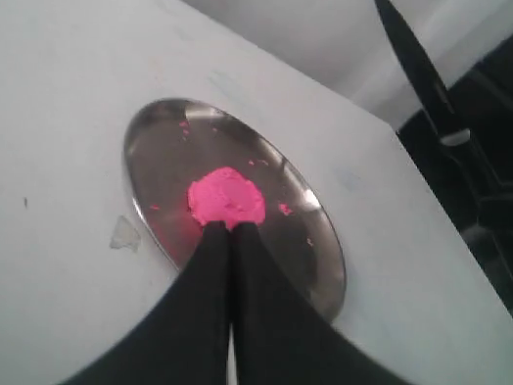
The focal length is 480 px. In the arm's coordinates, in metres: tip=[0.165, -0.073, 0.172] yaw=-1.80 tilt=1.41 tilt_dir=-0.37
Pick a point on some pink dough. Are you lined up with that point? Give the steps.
Pink dough: at (226, 197)
Where the gripper would land if lowered vertically: below the image
Error right in the image ≈ 0.111 m
Error up in the image ≈ 0.222 m
Image right, in the arm's axes = (cos(yaw), sin(yaw)) = (cos(-1.80), sin(-1.80)) = (-0.227, -0.974)
Image up, in the arm's axes = (-sin(yaw), cos(yaw)) = (0.974, -0.227)
Move = error right × image right + error up × image up = 0.111 × (-0.227, -0.974) + 0.222 × (0.974, -0.227) = (0.191, -0.159) m
Target = tip + move = (0.165, -0.073) + (0.191, -0.159) = (0.356, -0.232) m
Length of the move = √(0.191² + (-0.159)²) = 0.249 m
Lined up (within 0.02 m)? 0.249 ≥ 0.02, so no
